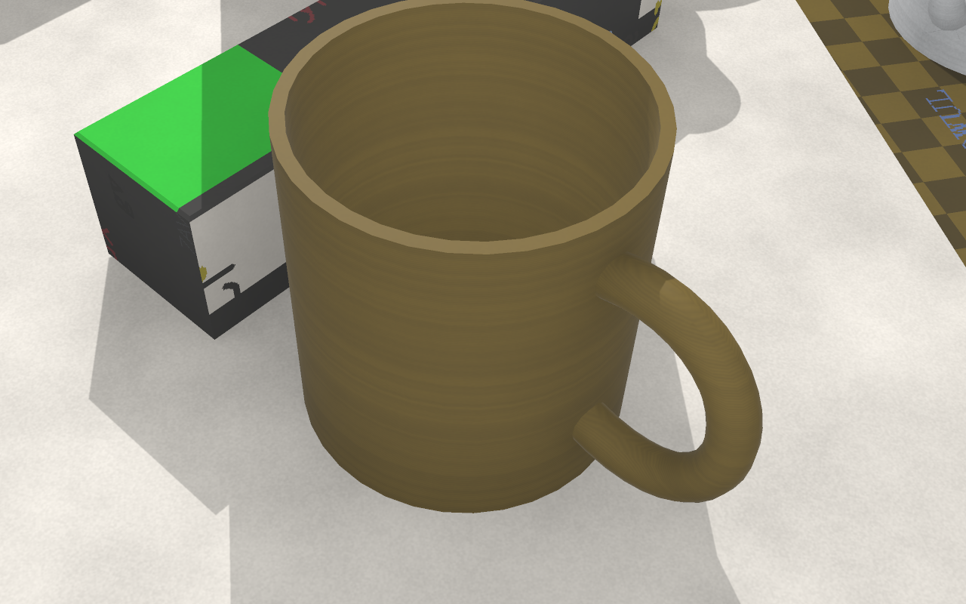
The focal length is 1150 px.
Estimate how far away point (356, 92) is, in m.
0.25
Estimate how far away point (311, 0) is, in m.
0.38
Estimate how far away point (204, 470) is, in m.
0.26
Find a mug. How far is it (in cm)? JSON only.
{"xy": [493, 323], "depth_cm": 20.5}
